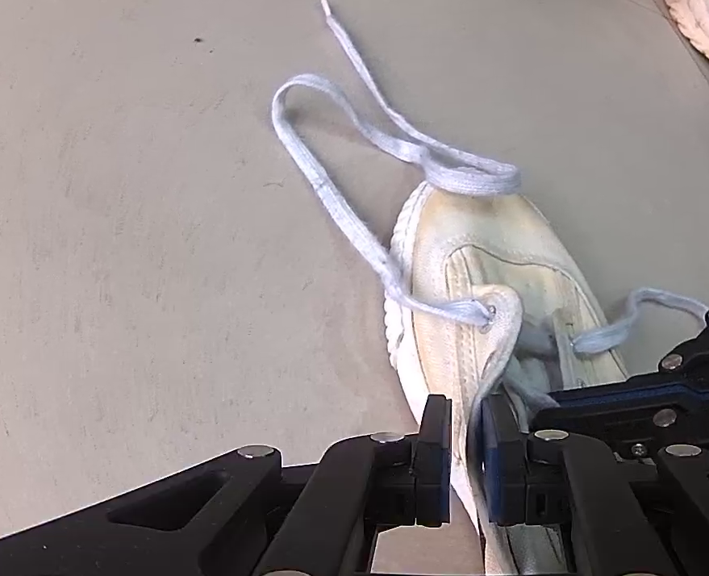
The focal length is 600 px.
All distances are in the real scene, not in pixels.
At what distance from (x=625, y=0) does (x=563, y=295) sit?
1.442ft

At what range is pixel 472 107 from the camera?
0.33m

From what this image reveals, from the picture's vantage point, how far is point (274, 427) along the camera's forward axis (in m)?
0.20

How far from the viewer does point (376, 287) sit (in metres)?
0.25

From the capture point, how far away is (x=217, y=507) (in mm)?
81

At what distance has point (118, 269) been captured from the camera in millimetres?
210

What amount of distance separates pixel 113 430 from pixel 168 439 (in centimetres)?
1.9

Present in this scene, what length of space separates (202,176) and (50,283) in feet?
0.25

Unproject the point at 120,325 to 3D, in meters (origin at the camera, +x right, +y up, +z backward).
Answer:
(-0.082, -0.013, -0.201)

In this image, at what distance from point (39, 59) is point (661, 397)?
284 millimetres

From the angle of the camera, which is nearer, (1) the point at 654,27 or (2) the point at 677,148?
(2) the point at 677,148

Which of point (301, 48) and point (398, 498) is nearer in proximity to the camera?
point (398, 498)

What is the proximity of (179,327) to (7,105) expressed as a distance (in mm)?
126

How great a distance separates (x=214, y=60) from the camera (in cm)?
27.3

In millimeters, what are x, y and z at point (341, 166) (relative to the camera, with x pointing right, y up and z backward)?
(-7, 54, -270)

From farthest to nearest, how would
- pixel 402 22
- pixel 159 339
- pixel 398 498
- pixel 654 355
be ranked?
pixel 402 22 → pixel 654 355 → pixel 159 339 → pixel 398 498

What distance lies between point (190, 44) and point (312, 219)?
112 millimetres

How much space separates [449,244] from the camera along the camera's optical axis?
0.23m

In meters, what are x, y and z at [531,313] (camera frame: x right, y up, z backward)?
(0.067, -0.010, -0.226)

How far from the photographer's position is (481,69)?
35.0 cm

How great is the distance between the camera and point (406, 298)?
0.22 metres

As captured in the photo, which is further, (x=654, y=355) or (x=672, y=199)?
(x=672, y=199)

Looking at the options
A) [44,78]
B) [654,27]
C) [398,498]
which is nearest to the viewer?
[398,498]
